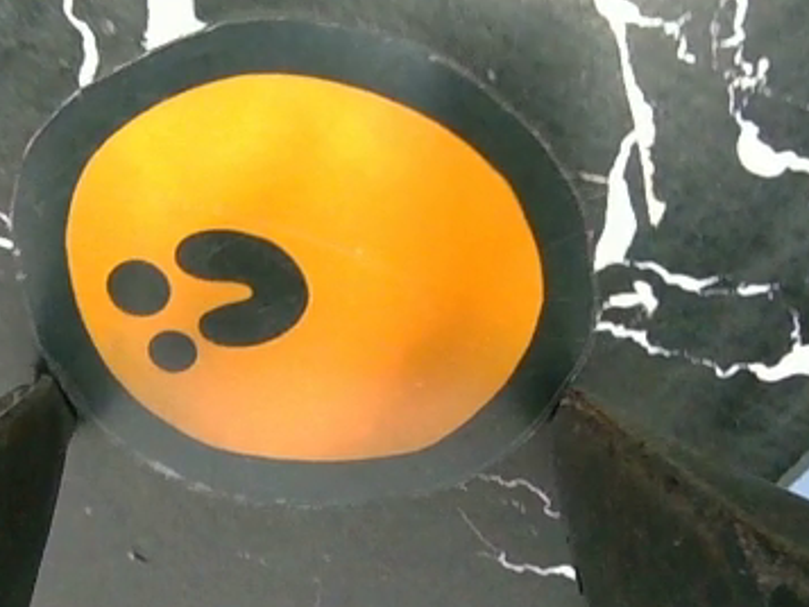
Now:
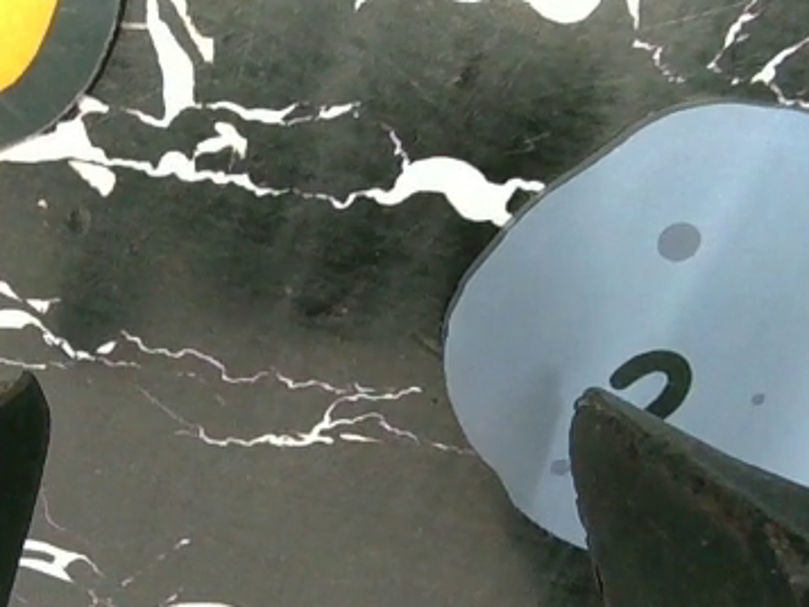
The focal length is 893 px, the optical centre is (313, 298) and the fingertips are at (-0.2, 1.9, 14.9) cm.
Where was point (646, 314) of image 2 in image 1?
out of view
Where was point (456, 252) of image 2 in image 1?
[808, 431]
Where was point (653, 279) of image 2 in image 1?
out of view
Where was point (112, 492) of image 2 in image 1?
[389, 599]
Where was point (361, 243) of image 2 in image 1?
[726, 410]
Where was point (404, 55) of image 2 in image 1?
out of view
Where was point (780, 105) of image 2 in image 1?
out of view
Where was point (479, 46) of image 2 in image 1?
out of view
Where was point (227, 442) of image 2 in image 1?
[523, 569]
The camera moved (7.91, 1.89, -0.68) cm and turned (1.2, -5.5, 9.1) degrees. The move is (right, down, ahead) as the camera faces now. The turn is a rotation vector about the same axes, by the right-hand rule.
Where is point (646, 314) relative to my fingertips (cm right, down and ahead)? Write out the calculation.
In image 1: out of view, so can't triangulate
Depth ≈ 15.3 cm
Right of the camera = (x − centre x) × depth ÷ focal length = (646 − 313) × 15.3 ÷ 893 = 5.7 cm
Down from the camera = (y − centre y) × depth ÷ focal length = (314 − 298) × 15.3 ÷ 893 = 0.3 cm
From the fingertips = (right, down, depth) − fingertips = (5.7, 0.3, 15.3) − (-0.2, 1.9, 14.9) = (5.9, -1.6, 0.4) cm
Between the fingers? no
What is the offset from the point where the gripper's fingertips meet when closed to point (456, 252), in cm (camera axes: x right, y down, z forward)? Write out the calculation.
In image 1: (808, 431)
Lens distortion: small
With the camera's turn undone = (808, 431) rotated by (-1.2, 5.5, -9.1) degrees = (946, 367)
Shift in x = 946 − 456 = 490 px
Pixels from centre = 946 − 313 = 633 px
Depth = (focal length × move right − pixels from centre × move ahead) ÷ shift = (893 × 7.91 − 633 × (-0.68)) ÷ 490 = (7063.63 − (-430.44)) ÷ 490 = 7494.07 ÷ 490 = 15.3 cm
Right of the camera = (x − centre x) × depth ÷ focal length = (456 − 313) × 15.3 ÷ 893 = 2.5 cm
Down from the camera = (y − centre y) × depth ÷ focal length = (252 − 298) × 15.3 ÷ 893 = -0.8 cm
From the fingertips = (right, down, depth) − fingertips = (2.5, -0.8, 15.3) − (-0.2, 1.9, 14.9) = (2.7, -2.7, 0.4) cm
Between the fingers? no
